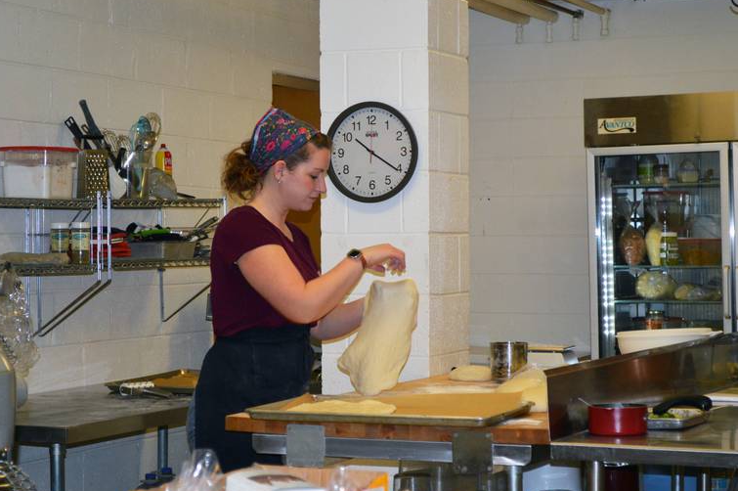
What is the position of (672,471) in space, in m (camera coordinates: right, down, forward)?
(0.95, 0.71, 3.27)

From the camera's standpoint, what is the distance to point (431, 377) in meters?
3.38

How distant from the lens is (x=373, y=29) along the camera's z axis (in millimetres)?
3544

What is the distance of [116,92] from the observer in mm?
4599

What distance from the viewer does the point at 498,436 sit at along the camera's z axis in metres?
2.24

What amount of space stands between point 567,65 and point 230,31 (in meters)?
2.03

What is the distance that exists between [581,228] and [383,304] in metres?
3.35

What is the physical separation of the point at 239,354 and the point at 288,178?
1.55ft

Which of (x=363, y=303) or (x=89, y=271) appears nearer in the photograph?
(x=363, y=303)

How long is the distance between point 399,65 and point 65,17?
163 cm

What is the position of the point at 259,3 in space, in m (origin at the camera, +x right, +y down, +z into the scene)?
(-0.57, -1.27, 5.50)

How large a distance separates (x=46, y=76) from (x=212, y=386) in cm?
207

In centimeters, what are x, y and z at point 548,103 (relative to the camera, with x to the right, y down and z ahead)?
(105, -83, 613)

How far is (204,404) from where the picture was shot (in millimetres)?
2719

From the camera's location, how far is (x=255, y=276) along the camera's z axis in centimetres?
256

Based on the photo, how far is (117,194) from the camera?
174 inches

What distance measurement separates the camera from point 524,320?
6.20 m

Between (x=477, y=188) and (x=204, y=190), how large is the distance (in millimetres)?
1882

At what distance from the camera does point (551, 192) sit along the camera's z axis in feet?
20.1

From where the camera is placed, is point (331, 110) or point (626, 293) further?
point (626, 293)

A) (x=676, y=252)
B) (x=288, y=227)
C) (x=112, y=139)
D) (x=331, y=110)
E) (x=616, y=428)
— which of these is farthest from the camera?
(x=676, y=252)

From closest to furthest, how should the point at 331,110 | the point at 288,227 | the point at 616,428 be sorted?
the point at 616,428 < the point at 288,227 < the point at 331,110
